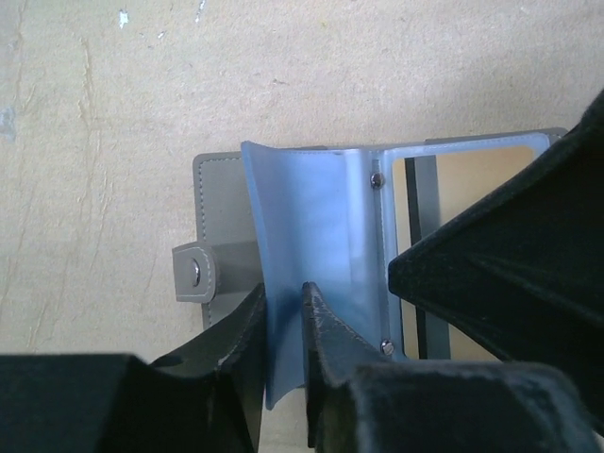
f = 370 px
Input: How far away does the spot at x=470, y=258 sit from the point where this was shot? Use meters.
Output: around 0.102 meters
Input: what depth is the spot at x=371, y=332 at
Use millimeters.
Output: around 155 millimeters
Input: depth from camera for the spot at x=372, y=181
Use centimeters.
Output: around 15.7 centimeters
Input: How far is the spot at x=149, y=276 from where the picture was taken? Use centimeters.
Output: around 18.0 centimeters
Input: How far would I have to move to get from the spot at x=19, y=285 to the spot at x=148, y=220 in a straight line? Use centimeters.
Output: around 8.2 centimeters
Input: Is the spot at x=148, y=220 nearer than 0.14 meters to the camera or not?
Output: no
